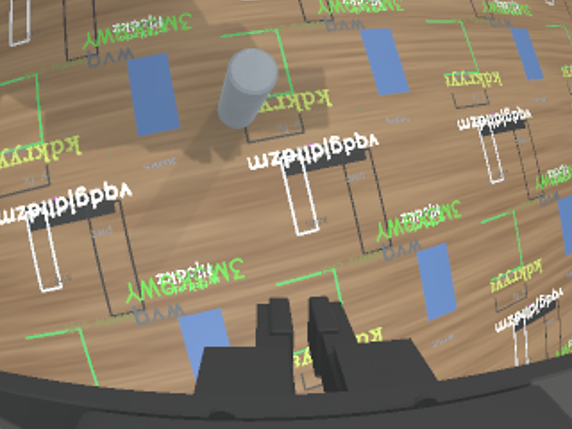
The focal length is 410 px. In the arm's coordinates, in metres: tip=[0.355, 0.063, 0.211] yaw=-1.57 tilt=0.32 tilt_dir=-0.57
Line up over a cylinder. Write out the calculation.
Cylinder: at (245, 86)
Going straight down, the gripper lands at: (241, 273)
Error right in the picture ≈ -0.007 m
Error up in the picture ≈ 0.092 m
Picture right, in the arm's axes = (cos(yaw), sin(yaw)) = (cos(-1.57), sin(-1.57)) = (0.001, -1.000)
Picture up, in the arm's axes = (-sin(yaw), cos(yaw)) = (1.000, 0.001)
Move = error right × picture right + error up × picture up = -0.007 × (0.001, -1.000) + 0.092 × (1.000, 0.001) = (0.092, 0.007) m
New position = tip + move = (0.355, 0.063) + (0.092, 0.007) = (0.447, 0.070) m
Distance to move = √(0.092² + 0.007²) = 0.092 m
Lined up to begin with (within 0.02 m)? 0.092 ≥ 0.02, so no
